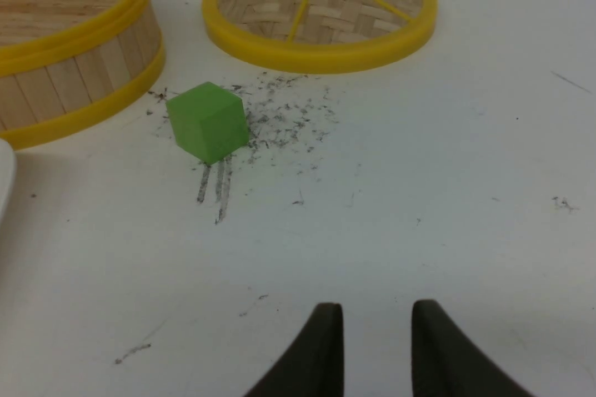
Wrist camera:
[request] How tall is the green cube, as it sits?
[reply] 3.6 centimeters.
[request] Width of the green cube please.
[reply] 5.0 centimeters.
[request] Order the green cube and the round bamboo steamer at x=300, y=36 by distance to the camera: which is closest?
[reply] The green cube.
